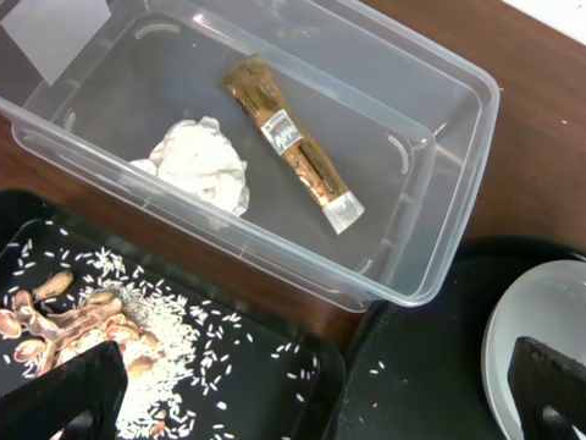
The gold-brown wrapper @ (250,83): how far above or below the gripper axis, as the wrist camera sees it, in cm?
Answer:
2.9 up
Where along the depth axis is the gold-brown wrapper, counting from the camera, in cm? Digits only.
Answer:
33.7
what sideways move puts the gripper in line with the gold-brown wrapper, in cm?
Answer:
5.9 to the left
